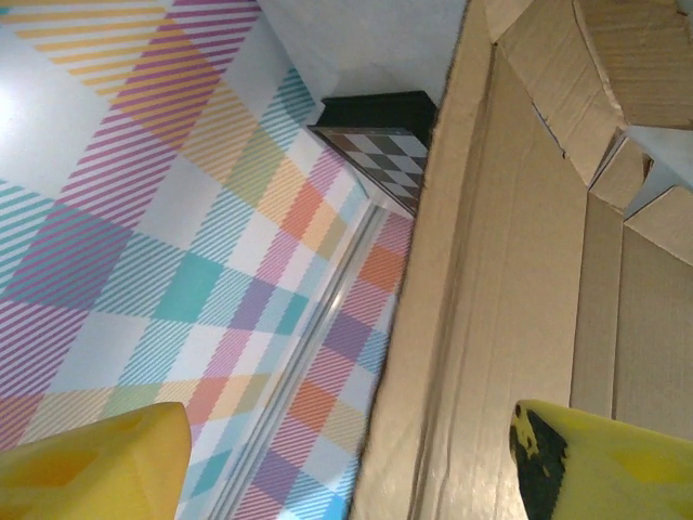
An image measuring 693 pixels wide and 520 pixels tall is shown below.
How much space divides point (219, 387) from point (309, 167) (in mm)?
394

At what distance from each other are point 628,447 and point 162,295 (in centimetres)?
49.1

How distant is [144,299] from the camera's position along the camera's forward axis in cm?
46.6

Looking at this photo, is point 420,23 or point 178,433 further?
point 420,23

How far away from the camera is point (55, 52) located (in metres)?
0.285

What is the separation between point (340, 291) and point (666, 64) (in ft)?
2.552

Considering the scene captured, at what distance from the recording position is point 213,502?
3.015 feet

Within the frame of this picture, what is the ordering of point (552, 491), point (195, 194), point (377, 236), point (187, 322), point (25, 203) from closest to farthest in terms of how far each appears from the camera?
point (552, 491)
point (25, 203)
point (195, 194)
point (187, 322)
point (377, 236)

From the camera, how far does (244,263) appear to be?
619mm

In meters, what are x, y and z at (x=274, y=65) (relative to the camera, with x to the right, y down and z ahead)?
(-0.077, -0.224, 0.484)

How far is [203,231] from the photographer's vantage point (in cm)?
50.6

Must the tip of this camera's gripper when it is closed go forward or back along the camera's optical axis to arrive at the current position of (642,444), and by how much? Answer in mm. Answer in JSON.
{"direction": "back", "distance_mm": 23}

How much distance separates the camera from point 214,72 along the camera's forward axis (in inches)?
16.27

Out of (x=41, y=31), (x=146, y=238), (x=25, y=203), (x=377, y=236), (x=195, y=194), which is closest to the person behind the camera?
(x=41, y=31)

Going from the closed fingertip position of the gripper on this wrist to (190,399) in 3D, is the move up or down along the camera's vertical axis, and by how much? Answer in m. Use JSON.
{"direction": "down", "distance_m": 0.175}

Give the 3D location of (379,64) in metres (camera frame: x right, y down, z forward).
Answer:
(0.037, -0.191, 0.410)

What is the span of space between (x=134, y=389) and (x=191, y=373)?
0.345 ft

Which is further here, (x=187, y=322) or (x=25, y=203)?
(x=187, y=322)

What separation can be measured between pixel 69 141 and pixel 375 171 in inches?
14.70

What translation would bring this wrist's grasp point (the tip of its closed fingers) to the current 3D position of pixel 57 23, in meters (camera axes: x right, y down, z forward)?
(-0.189, -0.193, 0.186)

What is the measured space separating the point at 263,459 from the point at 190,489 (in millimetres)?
204

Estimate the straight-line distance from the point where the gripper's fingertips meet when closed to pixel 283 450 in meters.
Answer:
0.953

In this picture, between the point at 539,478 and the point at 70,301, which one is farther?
the point at 70,301

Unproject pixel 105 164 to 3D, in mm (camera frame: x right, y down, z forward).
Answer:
(-198, -82, 354)

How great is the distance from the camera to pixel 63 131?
31.2 centimetres

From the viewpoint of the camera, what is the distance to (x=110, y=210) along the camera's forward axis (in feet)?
1.241

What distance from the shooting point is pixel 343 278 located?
98.3 centimetres
